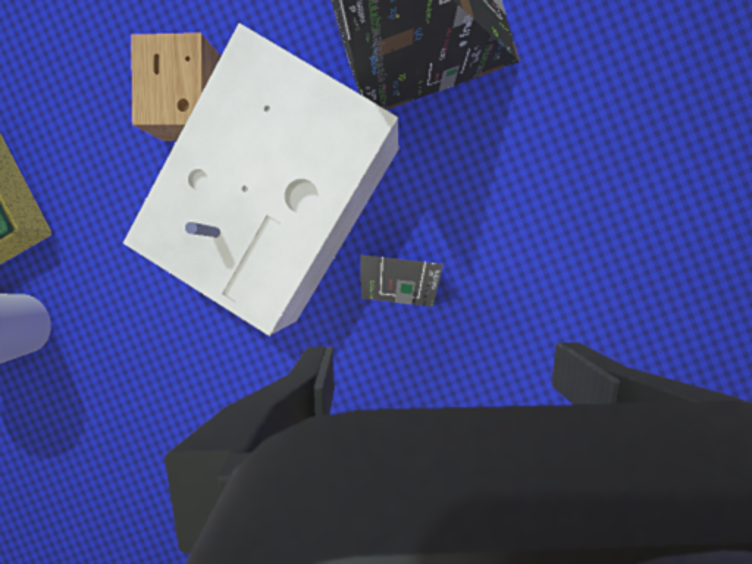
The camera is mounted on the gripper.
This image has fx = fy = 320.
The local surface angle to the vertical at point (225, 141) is 90 degrees.
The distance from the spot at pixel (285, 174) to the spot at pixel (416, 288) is 127 mm.
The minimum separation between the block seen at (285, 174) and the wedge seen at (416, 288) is 22 mm.
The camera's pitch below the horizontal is 85 degrees.
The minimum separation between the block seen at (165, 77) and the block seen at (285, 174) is 10 mm.
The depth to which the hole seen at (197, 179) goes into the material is 5 mm.
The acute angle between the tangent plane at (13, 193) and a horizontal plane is 90 degrees.
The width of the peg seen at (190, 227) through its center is 8 mm.
